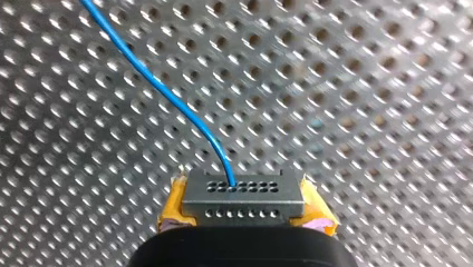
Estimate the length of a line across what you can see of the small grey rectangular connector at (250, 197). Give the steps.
Real span ≈ 4.3 cm
Endpoints: (183, 197), (301, 197)
Span in the image = 301 - 183 = 118 px
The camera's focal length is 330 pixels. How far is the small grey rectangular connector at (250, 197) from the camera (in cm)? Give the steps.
Depth = focal length × real span / span in the image = 330 × 4.3 / 118 = 12.0 cm
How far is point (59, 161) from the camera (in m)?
0.262
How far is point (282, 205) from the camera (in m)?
0.119
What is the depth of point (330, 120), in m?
0.223
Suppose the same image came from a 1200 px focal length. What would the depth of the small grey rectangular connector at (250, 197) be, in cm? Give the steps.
Depth = focal length × real span / span in the image = 1200 × 4.3 / 118 = 43.7 cm
